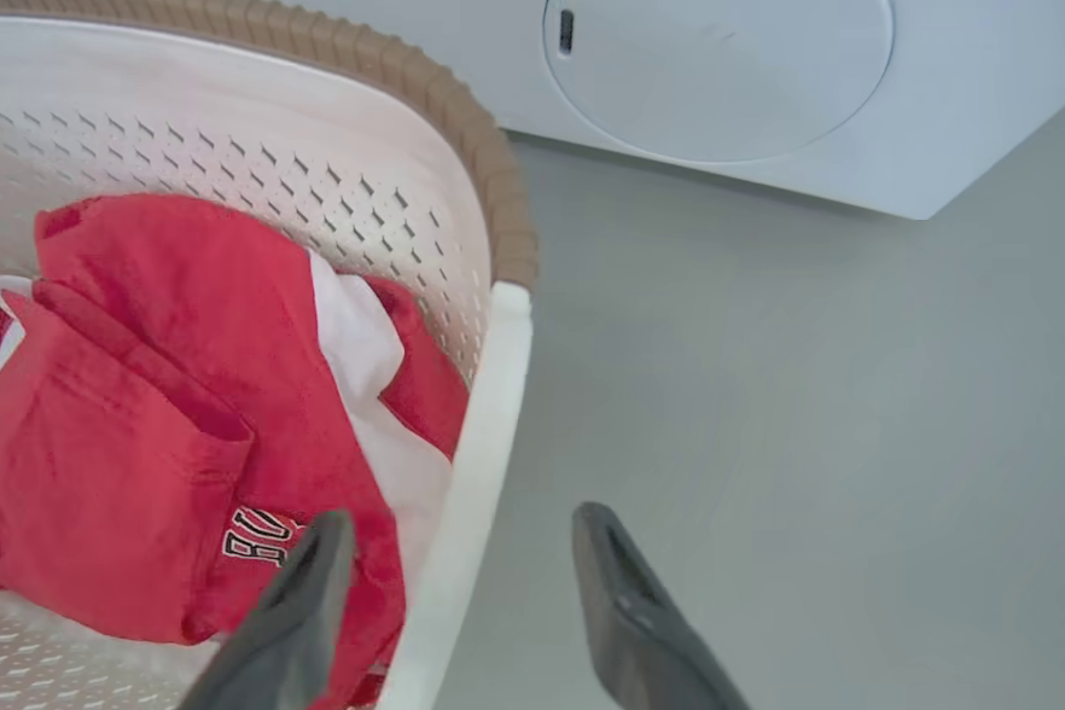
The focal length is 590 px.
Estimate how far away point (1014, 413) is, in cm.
24.2
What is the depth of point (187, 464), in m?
0.190
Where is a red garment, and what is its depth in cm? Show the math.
Position in the image: (147, 454)
Edges: (117, 635), (276, 233)
Span in pixels = √((276 − 117)² + (635 − 233)²) = 432 px
Actual span ≈ 15.1 cm
Distance from the camera = focal length × actual span ÷ span in pixels = 590 × 15.1 ÷ 432 = 20.6 cm
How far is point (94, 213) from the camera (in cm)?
21.0
